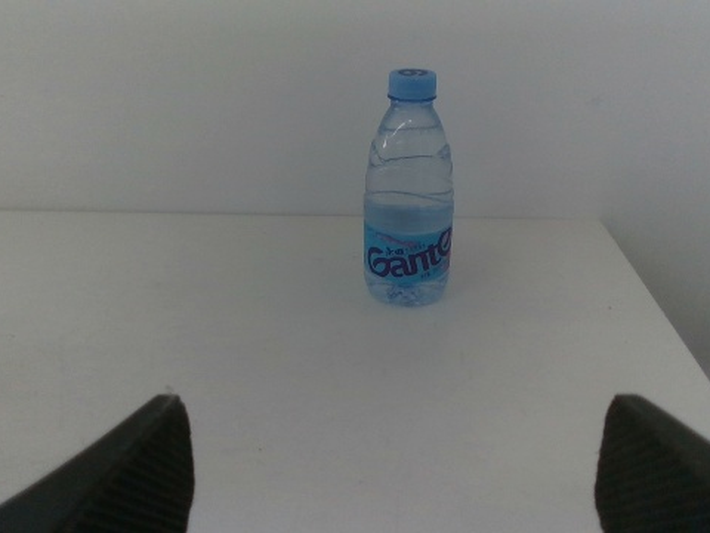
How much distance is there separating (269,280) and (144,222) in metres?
0.171

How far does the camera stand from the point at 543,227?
0.636 meters

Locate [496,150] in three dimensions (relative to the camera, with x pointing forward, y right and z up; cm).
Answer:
(61.9, 13.0, 10.7)

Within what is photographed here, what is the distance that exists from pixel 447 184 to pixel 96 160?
34.6cm

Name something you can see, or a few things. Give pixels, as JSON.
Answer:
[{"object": "water bottle", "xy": [408, 193]}]

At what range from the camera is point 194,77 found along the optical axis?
58.9cm

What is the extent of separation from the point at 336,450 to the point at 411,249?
0.543 ft

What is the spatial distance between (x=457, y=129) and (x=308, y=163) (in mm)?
141

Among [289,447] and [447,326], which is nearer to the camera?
[289,447]

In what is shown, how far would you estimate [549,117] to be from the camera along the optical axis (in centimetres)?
60.4

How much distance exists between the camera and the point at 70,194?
2.109 ft

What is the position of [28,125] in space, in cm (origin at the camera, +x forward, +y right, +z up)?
(61.1, -29.7, 12.9)

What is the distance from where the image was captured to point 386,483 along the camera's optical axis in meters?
0.341

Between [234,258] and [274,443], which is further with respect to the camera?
[234,258]

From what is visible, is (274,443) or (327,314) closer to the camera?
(274,443)

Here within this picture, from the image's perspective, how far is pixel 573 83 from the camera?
58.9cm

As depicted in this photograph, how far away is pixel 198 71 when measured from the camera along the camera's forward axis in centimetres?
58.6

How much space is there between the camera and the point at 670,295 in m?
0.690
